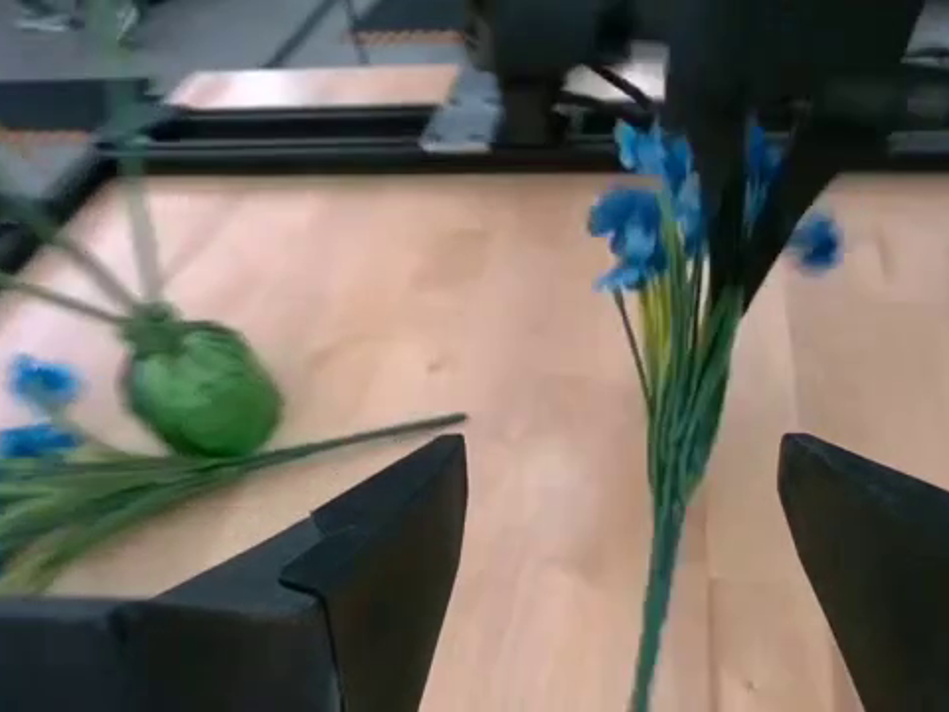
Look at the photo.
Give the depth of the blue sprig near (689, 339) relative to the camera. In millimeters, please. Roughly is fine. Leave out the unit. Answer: 235
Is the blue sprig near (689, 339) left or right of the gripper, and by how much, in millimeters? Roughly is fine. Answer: right: 35
